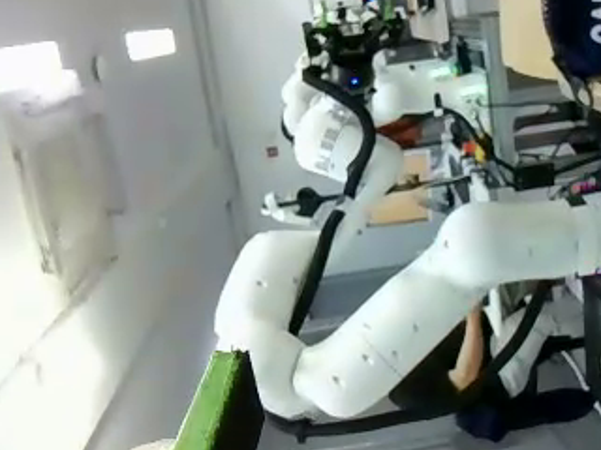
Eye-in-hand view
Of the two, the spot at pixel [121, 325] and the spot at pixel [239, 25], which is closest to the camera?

The spot at pixel [121, 325].

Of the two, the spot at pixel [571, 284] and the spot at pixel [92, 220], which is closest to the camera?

The spot at pixel [571, 284].

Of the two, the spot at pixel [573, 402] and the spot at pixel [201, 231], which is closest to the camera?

The spot at pixel [573, 402].

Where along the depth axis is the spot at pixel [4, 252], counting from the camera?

2.62 metres.

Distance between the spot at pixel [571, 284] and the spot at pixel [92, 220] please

2.33 metres.

